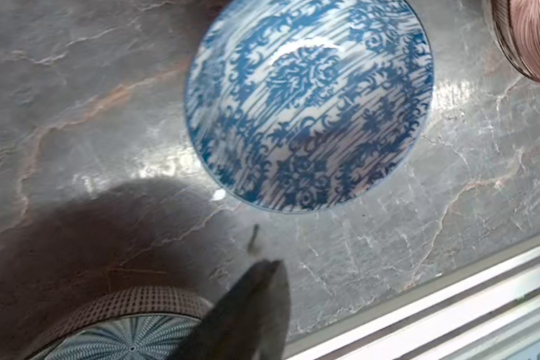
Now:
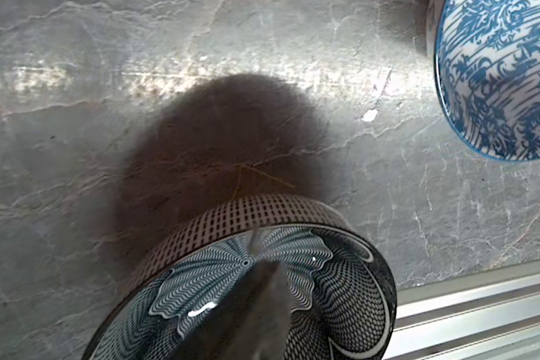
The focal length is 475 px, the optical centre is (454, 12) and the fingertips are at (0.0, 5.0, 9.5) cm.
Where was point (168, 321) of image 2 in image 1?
out of view
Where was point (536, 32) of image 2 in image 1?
[354, 80]
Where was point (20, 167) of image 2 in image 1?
out of view
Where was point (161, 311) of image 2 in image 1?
out of view
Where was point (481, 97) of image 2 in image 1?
[303, 155]
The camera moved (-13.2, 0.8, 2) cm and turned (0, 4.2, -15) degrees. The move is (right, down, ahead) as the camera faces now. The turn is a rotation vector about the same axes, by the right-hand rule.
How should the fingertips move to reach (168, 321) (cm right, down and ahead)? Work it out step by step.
Same point in image 1: out of view, so can't triangulate
Depth by eye ≈ 20.2 cm
Right of the camera ≈ -12.2 cm
Down from the camera ≈ 12.4 cm
From the fingertips = (right, down, depth) - fingertips = (-12.2, 12.4, 20.2) - (0.0, 5.0, 9.5) = (-12.2, 7.4, 10.7) cm
Between the fingers? no
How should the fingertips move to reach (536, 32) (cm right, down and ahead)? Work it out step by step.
Same point in image 1: (354, 80)
Lens distortion: small
Without the rotation = (354, 80) rotated by (0, -4.2, 15) degrees = (303, 48)
Shift in x = 303 - 536 = -233 px
Pixels from centre = 303 - 454 = -151 px
Depth = (focal length · move right - pixels from centre · move ahead) / shift = (475 · (-13.2) - (-151) · 2) / (-233) = (-6270 - (-302)) / (-233) = -5968 / (-233) = 25.6 cm
Right of the camera = (x - centre x) · depth / focal length = (536 - 454) · 25.6 / 475 = 4.4 cm
Down from the camera = (y - centre y) · depth / focal length = (32 - 12) · 25.6 / 475 = 1.1 cm
From the fingertips = (right, down, depth) - fingertips = (4.4, 1.1, 25.6) - (0.0, 5.0, 9.5) = (4.4, -3.9, 16.1) cm
Between the fingers? no
